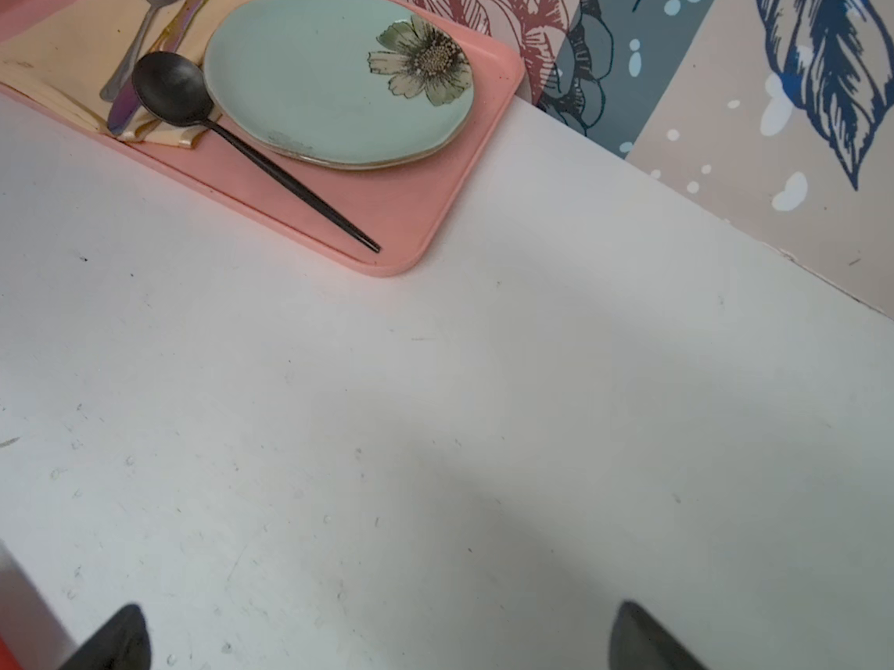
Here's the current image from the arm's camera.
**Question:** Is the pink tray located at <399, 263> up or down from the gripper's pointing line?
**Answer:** You'd move down.

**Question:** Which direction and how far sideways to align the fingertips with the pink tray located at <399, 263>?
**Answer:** Maybe 8 millimeters to the right.

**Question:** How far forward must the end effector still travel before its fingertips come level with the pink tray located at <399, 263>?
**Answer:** It's 241 millimeters.

